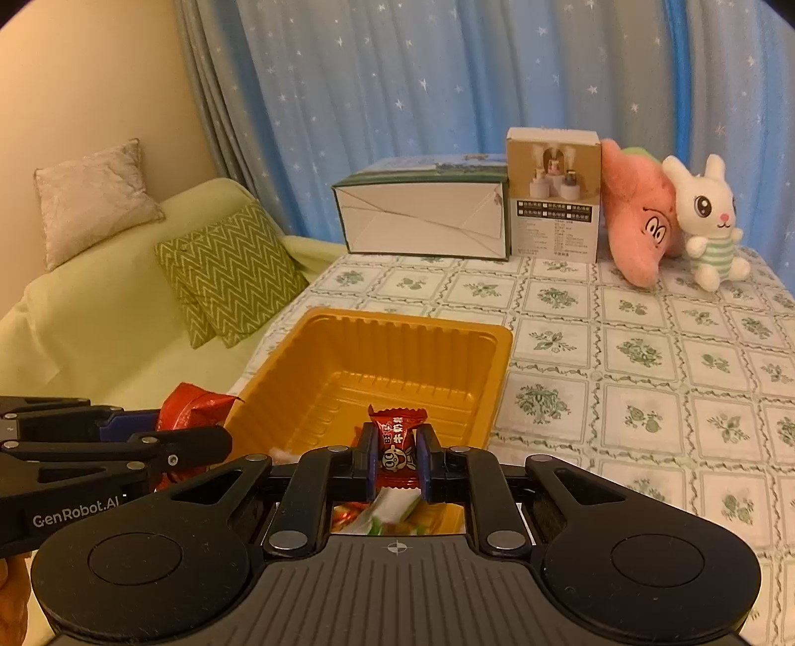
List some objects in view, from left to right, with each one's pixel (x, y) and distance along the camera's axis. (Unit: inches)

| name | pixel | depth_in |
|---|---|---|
| light green sofa | [106, 325] | 36.6 |
| green zigzag pillow | [200, 330] | 43.2 |
| green zigzag pillow | [237, 269] | 42.7 |
| yellow plastic bin | [314, 390] | 14.9 |
| white cardboard box | [452, 205] | 19.9 |
| brown product box | [554, 178] | 17.1 |
| pink starfish plush toy | [639, 199] | 16.2 |

